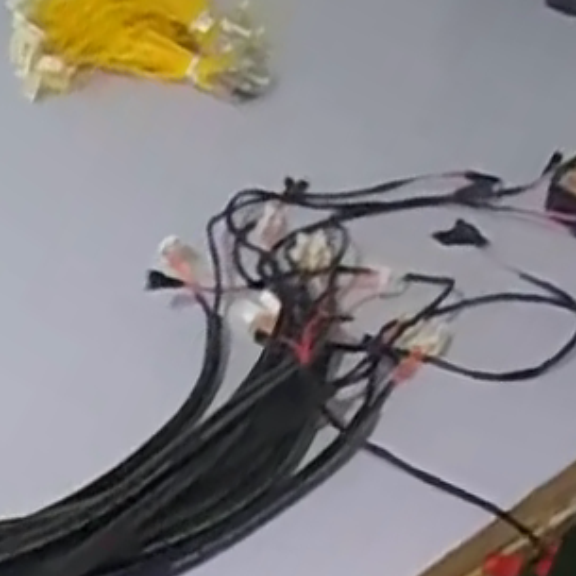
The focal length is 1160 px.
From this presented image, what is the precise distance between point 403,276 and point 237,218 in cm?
10.5

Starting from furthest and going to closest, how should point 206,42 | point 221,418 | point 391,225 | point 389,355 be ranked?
point 206,42 → point 391,225 → point 389,355 → point 221,418

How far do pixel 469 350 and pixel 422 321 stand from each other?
0.086 ft

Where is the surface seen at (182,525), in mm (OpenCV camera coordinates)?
(-39, 88, 423)

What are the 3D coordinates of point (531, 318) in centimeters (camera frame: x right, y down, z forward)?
(11.6, 1.6, 57.9)

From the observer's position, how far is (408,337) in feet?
1.80

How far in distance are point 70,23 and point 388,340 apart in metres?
0.39

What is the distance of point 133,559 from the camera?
0.41m

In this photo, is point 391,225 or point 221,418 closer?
point 221,418

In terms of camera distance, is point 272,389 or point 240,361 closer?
point 272,389

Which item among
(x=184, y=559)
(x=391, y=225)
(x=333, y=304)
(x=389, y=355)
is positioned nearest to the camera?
(x=184, y=559)

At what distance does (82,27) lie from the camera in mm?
817

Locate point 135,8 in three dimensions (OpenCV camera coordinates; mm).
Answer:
(-104, -187, 801)

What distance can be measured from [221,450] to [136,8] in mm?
442

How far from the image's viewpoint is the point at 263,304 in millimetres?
563

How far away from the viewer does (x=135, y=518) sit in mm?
418

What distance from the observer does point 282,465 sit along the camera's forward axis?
457 mm

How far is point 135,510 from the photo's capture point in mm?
420

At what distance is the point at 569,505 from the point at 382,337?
11.3 centimetres

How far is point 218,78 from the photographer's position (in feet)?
2.64

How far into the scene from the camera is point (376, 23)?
4.006 feet

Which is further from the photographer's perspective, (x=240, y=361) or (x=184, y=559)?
(x=240, y=361)
